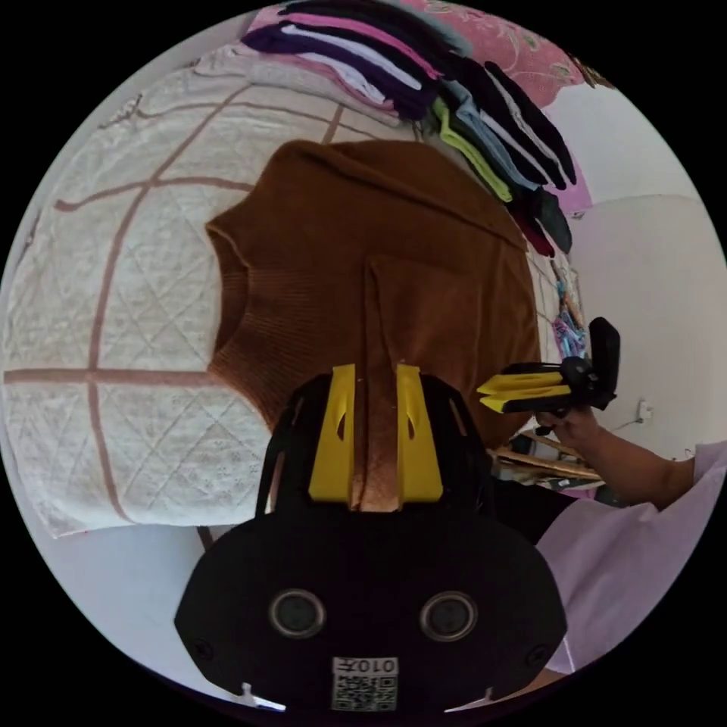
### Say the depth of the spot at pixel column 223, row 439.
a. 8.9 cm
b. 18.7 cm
b

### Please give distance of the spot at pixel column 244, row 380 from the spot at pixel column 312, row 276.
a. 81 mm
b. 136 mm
b

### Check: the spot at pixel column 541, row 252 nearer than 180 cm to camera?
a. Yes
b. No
a

